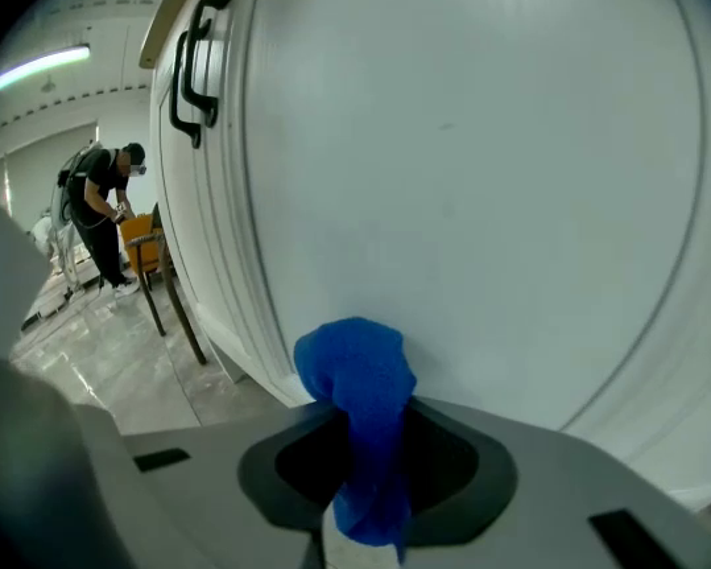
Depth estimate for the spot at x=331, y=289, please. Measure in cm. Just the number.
10

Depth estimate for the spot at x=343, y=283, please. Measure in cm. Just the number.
10

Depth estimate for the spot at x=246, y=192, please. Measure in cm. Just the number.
11

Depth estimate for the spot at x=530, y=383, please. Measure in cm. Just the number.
6

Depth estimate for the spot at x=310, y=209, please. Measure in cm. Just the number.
9

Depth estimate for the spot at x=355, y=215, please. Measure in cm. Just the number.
8

